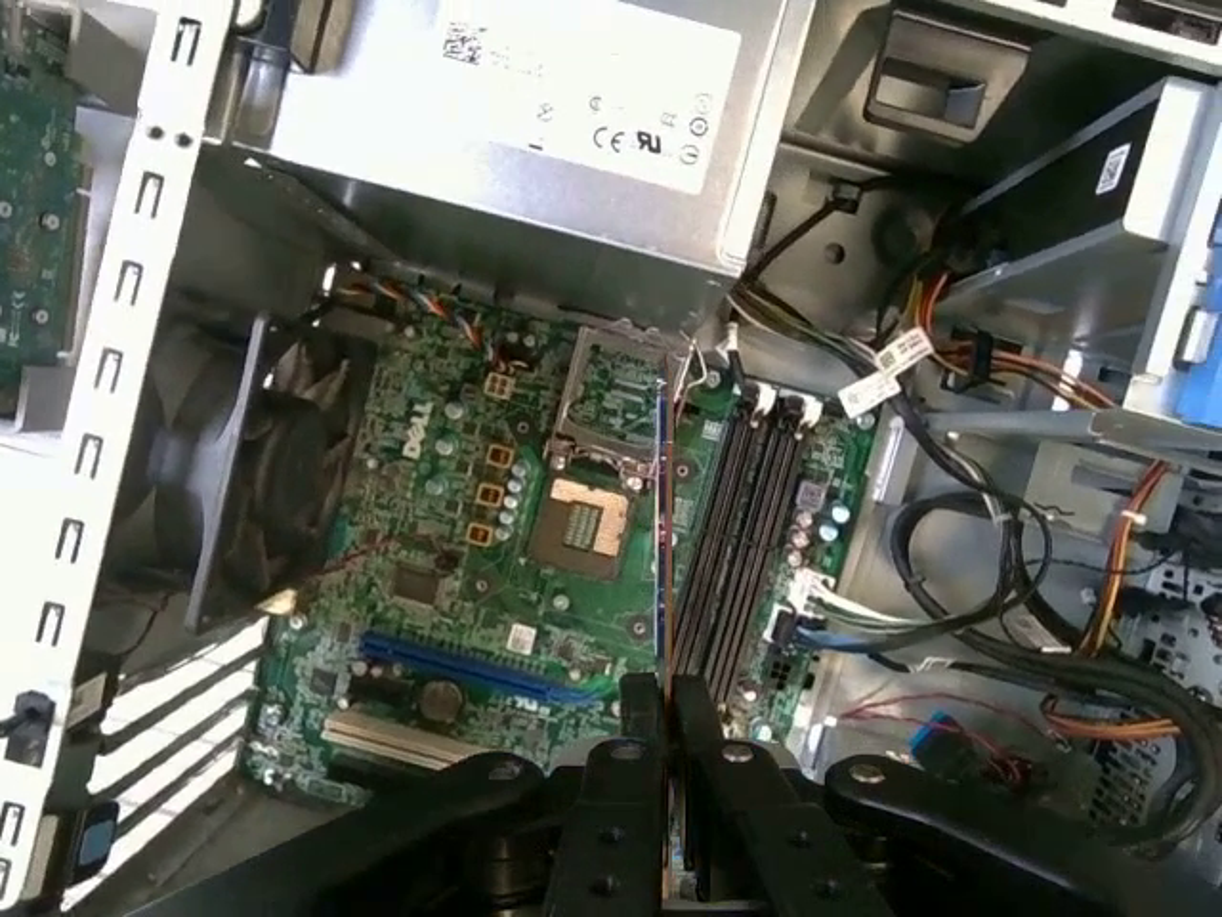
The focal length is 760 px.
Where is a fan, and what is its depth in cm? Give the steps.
Position in the image: (243, 434)
Edges: (192, 631), (272, 328)
Apparent size = √((272 - 192)² + (631 - 328)²) = 313 px
Physical size ≈ 8.6 cm
Distance from the camera = focal length · physical size / apparent size = 760 · 8.6 / 313 = 20.9 cm
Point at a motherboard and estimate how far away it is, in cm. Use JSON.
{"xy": [478, 616], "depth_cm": 34.9}
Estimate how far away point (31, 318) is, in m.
0.321
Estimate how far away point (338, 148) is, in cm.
19.7
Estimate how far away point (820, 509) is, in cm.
34.3
